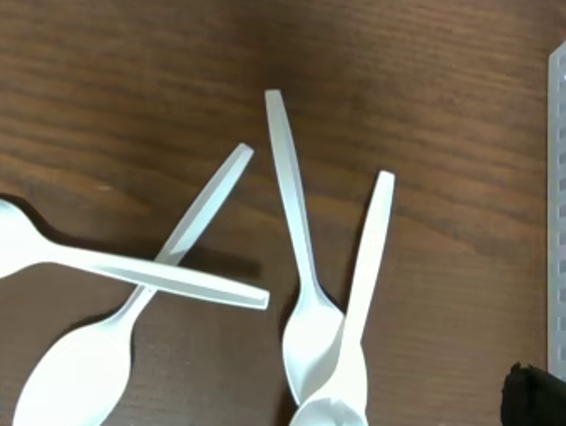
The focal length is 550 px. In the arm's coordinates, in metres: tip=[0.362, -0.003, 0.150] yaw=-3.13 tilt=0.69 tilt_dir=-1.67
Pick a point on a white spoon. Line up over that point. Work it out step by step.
White spoon: at (76, 384)
Spot straight below the gripper: (205, 354)
Gap right in the image ≈ -0.056 m
Gap up in the image ≈ -0.012 m
Image right, in the arm's axes = (cos(yaw), sin(yaw)) = (cos(-3.13), sin(-3.13)) = (-1.000, -0.012)
Image up, in the arm's axes = (-sin(yaw), cos(yaw)) = (0.012, -1.000)
Move = gap right × image right + gap up × image up = -0.056 × (-1.000, -0.012) + (-0.012) × (0.012, -1.000) = (0.056, 0.013) m
Target = tip + move = (0.362, -0.003) + (0.056, 0.013) = (0.418, 0.010) m
Length of the move = √(0.056² + 0.013²) = 0.057 m
Lined up already (within 0.02 m)? 0.057 ≥ 0.02, so no
